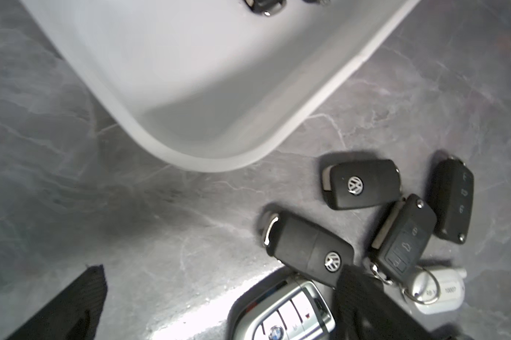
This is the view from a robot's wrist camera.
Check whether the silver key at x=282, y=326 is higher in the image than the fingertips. No.
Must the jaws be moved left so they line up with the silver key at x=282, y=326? No.
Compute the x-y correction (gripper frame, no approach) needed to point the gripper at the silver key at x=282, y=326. 1.5 inches right, 3.8 inches down.
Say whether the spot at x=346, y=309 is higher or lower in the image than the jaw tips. Lower.
